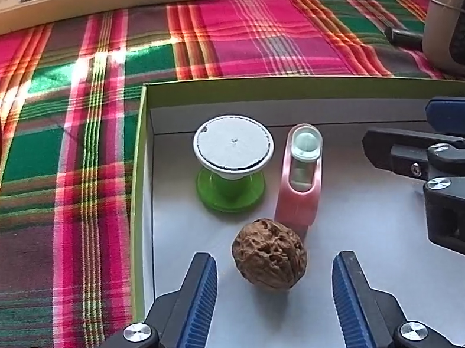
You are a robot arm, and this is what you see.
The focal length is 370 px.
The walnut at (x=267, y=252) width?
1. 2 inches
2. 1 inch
2
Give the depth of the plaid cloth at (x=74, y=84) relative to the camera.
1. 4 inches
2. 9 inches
2
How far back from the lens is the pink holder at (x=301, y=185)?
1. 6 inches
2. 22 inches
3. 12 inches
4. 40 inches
1
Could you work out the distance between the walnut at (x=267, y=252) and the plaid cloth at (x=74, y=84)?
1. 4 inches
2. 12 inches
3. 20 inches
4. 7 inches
4
